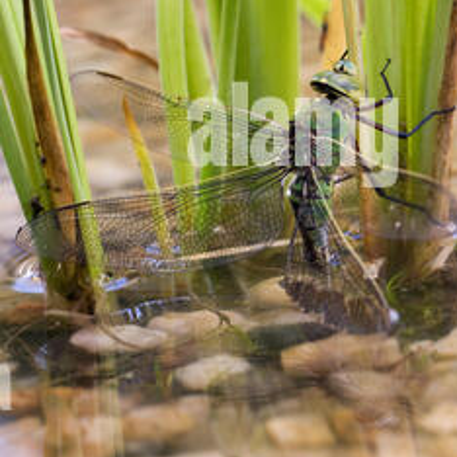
Looking at this picture, how long is the pebble at (340, 354)? (in cm) Number only. 2.1
how far the dragonfly at (252, 196) from the pebble at (340, 354)
(in cm) Number only. 3.7
